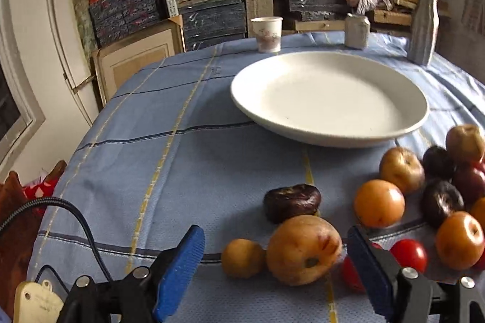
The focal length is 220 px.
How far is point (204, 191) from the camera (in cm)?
19.4
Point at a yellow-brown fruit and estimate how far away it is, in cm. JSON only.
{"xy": [303, 254], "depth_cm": 11.4}
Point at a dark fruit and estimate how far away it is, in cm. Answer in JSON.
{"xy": [291, 202], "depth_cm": 14.8}
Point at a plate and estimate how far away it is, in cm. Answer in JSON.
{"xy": [329, 100], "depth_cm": 27.6}
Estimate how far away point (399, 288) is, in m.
0.063
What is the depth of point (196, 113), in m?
0.290
